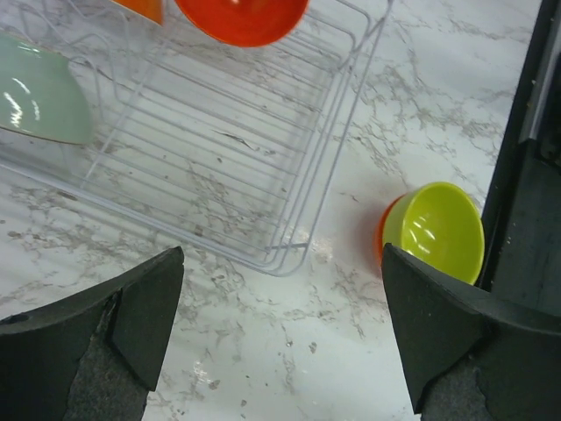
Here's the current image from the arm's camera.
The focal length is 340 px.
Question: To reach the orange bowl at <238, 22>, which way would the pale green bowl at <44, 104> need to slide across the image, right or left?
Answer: right

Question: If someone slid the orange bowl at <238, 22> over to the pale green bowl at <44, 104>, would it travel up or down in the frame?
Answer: down

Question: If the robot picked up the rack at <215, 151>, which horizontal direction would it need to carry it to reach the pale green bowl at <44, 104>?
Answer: left

